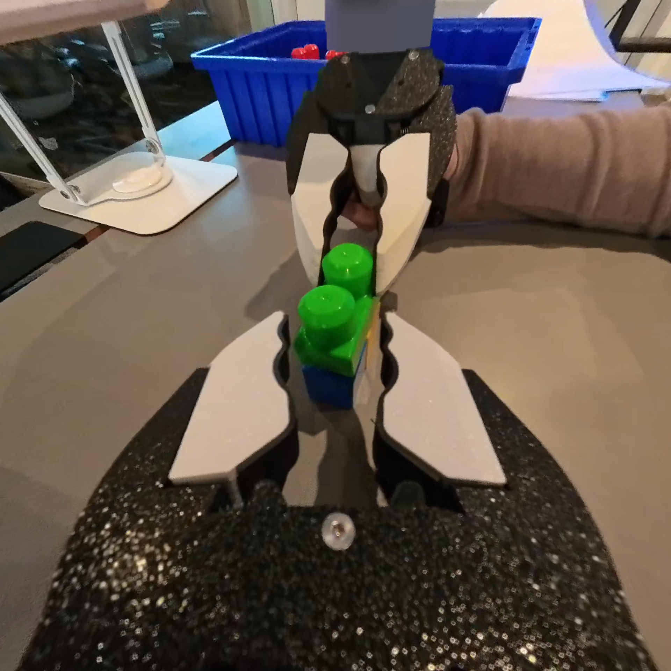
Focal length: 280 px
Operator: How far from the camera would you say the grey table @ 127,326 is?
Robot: About 23.6 centimetres
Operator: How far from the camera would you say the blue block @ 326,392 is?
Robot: About 17.0 centimetres
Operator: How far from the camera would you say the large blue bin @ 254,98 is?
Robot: About 39.6 centimetres
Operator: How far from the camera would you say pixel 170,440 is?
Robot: About 6.9 centimetres
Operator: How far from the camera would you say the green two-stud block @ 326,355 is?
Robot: About 13.4 centimetres
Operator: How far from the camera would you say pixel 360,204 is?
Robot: About 21.2 centimetres
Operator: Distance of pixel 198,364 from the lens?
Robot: About 21.0 centimetres
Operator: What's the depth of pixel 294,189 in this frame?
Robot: About 16.2 centimetres
